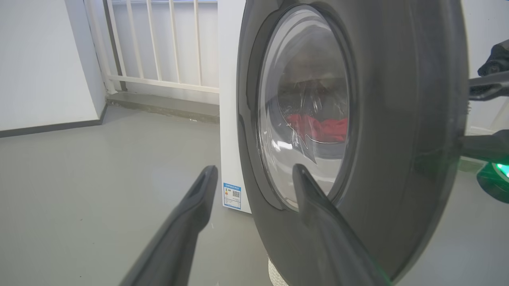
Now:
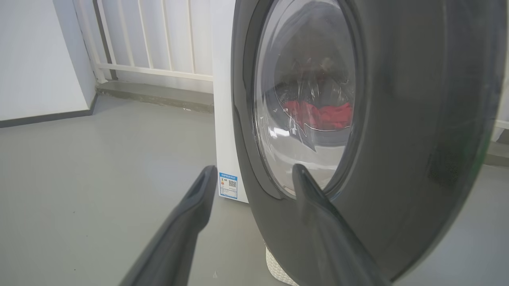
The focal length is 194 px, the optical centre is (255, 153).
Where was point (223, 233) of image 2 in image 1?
[226, 243]
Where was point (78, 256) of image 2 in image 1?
[85, 263]
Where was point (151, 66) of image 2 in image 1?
[160, 78]
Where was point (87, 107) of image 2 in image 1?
[97, 117]
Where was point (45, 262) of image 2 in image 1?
[53, 268]
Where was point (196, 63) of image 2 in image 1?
[202, 76]
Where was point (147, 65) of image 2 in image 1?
[156, 77]
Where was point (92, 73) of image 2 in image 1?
[103, 85]
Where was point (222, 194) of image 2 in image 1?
[226, 204]
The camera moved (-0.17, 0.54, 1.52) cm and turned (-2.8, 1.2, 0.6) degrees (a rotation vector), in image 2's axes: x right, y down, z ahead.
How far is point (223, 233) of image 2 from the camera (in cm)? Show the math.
Match in image 1: (226, 243)
Lens distortion: small
With the camera's turn undone = (226, 243) rotated by (2.8, -1.2, -0.6) degrees = (223, 232)
Parallax in y = 232 - 233 = -1 px, too small to triangulate
Depth ~ 57.2 cm
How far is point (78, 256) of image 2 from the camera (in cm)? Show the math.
Match in image 1: (85, 263)
Lens distortion: too large to triangulate
Depth ~ 45.6 cm
